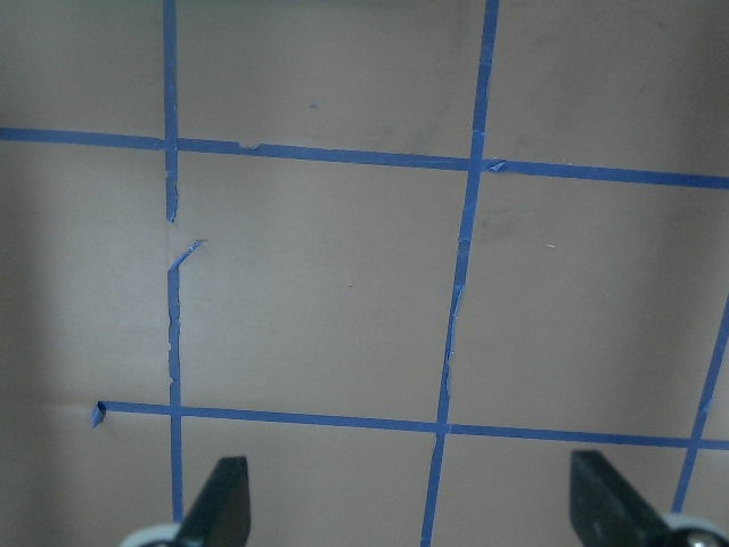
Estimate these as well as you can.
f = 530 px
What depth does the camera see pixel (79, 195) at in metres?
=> About 0.430 m.
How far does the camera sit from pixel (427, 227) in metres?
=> About 0.437 m.
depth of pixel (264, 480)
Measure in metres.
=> About 0.501 m.
